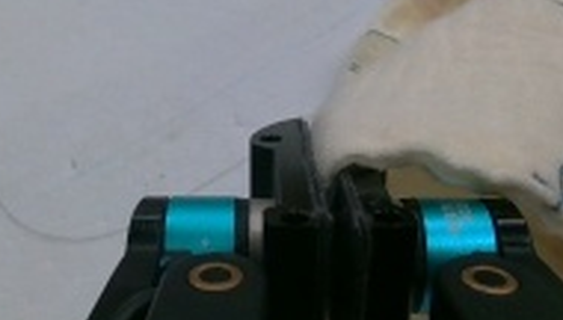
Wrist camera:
Query: Taking the spot at (161,194) as the closer one, how much farther is the spot at (99,37)?
Result: 40 millimeters
Query: Taking the spot at (87,226) as the closer one, how much farther is the spot at (143,57)?
Result: 42 millimeters
Query: Taking the spot at (84,214) as the closer one, how much farther is the spot at (84,99)?
Result: 27 millimeters
